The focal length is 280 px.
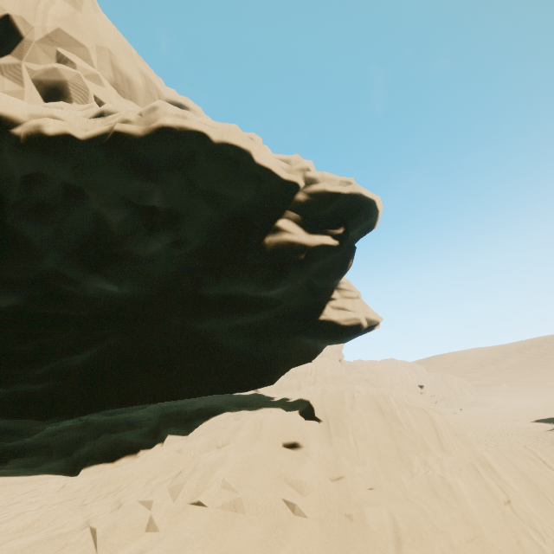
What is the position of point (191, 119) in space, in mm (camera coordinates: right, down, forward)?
(-2196, -4046, 7133)

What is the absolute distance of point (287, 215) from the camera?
910 cm

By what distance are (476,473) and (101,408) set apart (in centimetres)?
1421

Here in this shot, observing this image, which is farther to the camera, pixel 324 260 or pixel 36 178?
pixel 324 260

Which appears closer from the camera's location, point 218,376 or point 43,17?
point 218,376

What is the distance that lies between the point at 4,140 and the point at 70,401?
26.4 feet

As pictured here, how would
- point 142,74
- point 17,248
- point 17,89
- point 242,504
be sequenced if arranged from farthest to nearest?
point 142,74, point 17,89, point 17,248, point 242,504

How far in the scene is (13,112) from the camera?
241 inches

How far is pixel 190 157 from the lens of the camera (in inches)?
290

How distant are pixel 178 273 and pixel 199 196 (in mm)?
2843

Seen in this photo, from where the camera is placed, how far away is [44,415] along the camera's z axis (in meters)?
8.59

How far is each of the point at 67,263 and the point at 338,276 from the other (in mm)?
8980

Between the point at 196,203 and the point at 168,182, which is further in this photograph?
the point at 196,203

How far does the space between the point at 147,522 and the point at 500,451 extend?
20.0 meters

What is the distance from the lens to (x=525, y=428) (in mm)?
29797

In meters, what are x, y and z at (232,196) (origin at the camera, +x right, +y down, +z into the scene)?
(-1.37, -2.48, 8.48)

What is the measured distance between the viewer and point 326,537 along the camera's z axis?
457cm

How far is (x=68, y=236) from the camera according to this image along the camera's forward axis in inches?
311

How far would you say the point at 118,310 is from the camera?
959cm

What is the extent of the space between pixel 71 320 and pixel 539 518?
1814 cm

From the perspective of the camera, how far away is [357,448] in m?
11.2

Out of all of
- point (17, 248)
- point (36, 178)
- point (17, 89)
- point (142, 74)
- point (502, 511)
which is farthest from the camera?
point (142, 74)

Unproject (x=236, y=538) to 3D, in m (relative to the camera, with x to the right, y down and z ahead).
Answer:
(-0.55, 3.58, 3.79)
